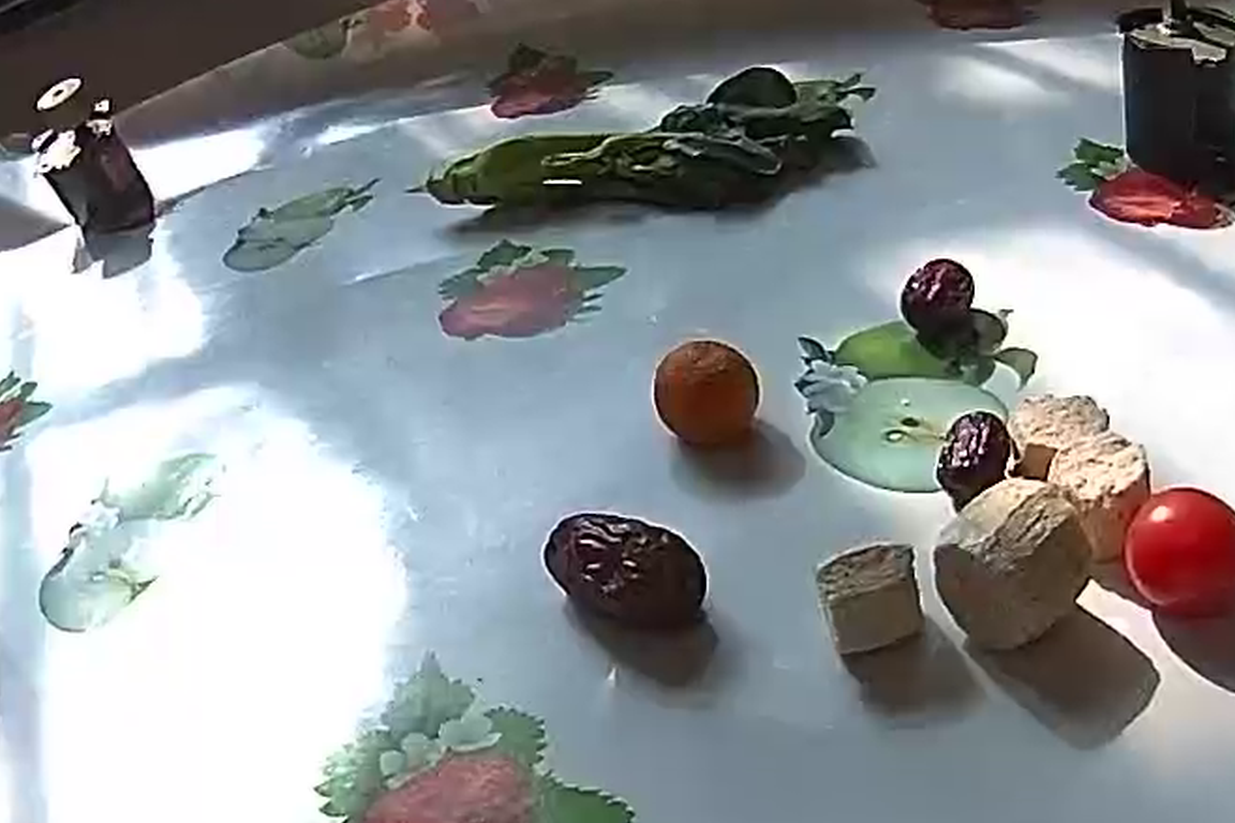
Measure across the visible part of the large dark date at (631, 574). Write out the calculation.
True size ≈ 4.2 cm
Opposite edges: (544, 560), (706, 587)
Size in the image = √((706 − 544)² + (587 − 560)²) = 164 px
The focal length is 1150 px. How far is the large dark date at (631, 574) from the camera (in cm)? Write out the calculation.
Depth = focal length × true size / size in the image = 1150 × 4.2 / 164 = 29.5 cm
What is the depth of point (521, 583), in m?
0.318
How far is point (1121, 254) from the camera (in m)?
0.353
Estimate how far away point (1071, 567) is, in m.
0.234
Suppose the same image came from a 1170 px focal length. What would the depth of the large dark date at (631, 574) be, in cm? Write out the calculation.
Depth = focal length × true size / size in the image = 1170 × 4.2 / 164 = 30.0 cm
